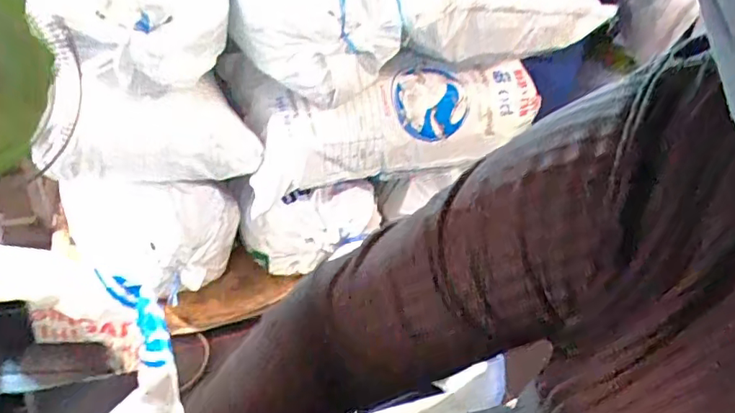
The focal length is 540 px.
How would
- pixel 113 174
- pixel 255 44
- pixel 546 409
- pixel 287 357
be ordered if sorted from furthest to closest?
pixel 113 174 → pixel 255 44 → pixel 287 357 → pixel 546 409

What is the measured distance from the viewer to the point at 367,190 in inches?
60.59

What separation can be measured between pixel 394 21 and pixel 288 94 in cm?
32.1

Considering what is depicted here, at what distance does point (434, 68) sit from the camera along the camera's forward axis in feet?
4.62

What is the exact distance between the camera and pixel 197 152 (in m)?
1.31

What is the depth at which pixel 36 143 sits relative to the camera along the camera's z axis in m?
1.17

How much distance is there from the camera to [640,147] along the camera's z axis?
0.655 feet

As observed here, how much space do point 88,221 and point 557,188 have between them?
129.7 centimetres

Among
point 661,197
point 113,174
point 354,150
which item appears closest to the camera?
point 661,197

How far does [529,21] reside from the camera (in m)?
1.35

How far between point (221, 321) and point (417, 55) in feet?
2.78

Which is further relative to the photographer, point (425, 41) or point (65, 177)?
point (425, 41)

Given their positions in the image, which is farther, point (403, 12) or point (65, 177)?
point (403, 12)

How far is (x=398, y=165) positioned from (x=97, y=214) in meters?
0.77

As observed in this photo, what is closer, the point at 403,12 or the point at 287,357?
the point at 287,357

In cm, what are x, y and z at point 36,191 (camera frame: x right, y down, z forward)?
(-90.0, -4.2, 147.9)

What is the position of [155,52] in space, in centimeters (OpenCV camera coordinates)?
(-41.4, -30.0, 106.1)

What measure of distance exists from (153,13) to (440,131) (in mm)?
808

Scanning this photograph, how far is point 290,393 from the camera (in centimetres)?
33.8

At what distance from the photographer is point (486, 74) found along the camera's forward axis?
1.48 metres

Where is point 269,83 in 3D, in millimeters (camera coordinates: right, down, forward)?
(-227, -288, 1266)

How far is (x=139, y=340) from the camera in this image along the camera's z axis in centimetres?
57.8

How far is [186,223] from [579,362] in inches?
49.86
